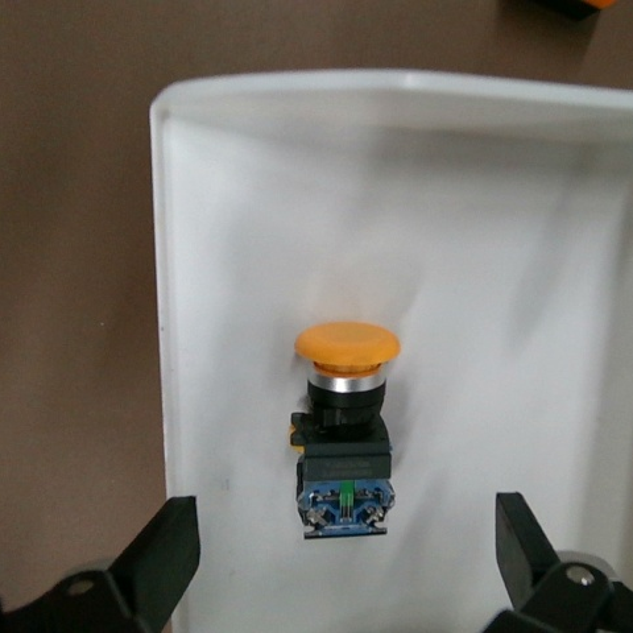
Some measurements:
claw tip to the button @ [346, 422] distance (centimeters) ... 3.1
